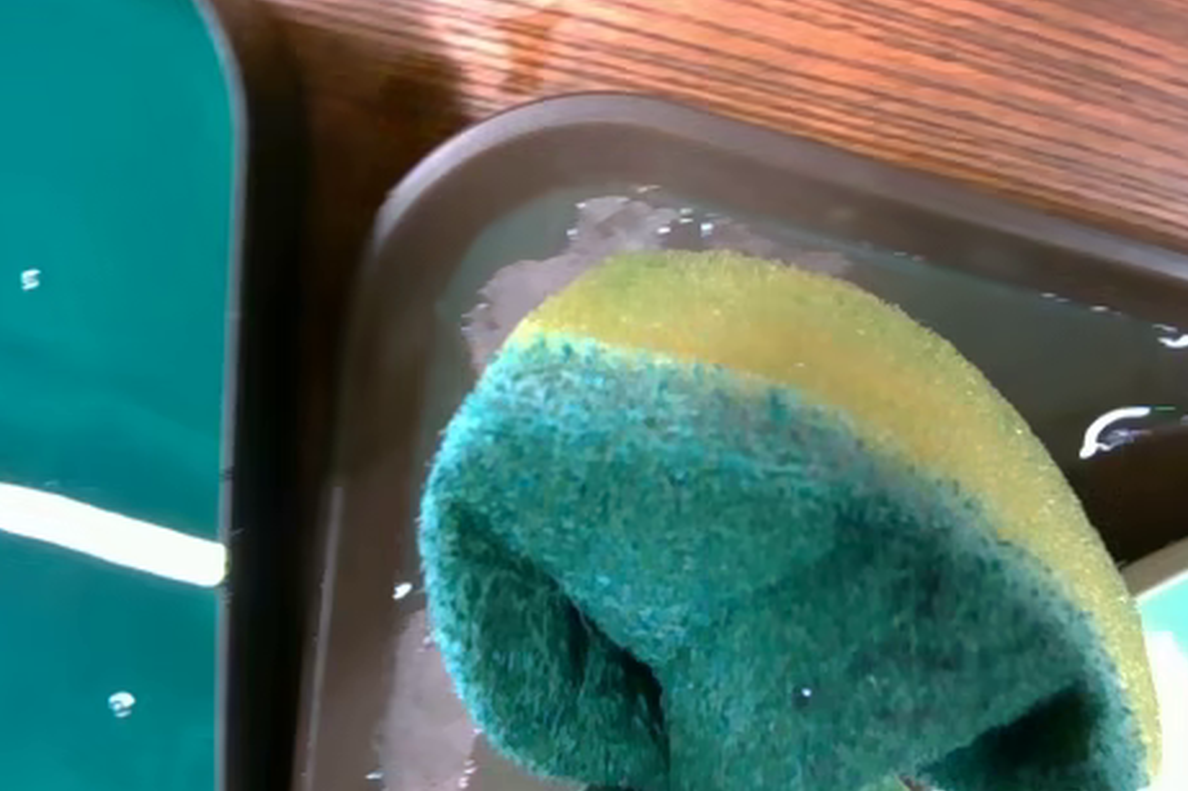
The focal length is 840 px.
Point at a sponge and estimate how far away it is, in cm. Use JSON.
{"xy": [779, 606], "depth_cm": 6.8}
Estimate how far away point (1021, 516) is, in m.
0.07
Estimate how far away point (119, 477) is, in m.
0.16
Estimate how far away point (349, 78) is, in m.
0.14
